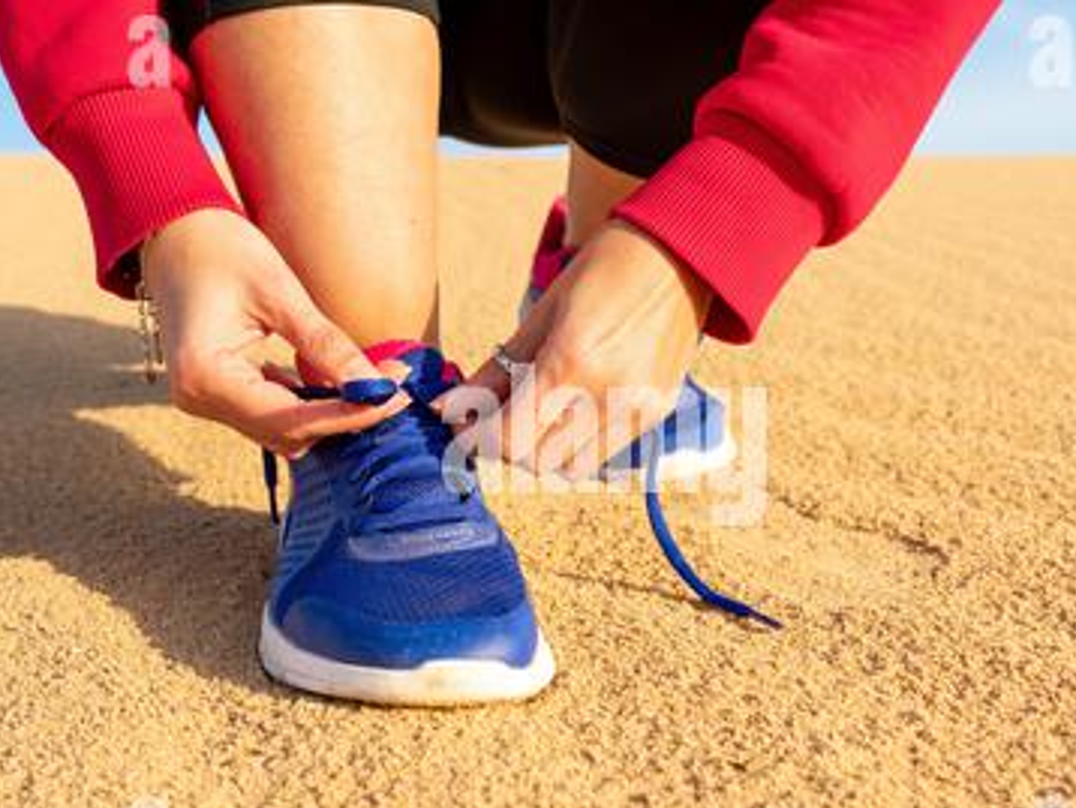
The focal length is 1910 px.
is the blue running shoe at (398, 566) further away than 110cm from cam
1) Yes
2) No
2
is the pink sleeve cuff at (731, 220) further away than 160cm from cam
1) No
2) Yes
1
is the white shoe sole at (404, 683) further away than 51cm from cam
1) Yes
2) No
1
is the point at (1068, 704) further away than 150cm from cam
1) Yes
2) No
2
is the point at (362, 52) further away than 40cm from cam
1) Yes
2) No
1
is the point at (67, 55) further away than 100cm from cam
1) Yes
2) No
2
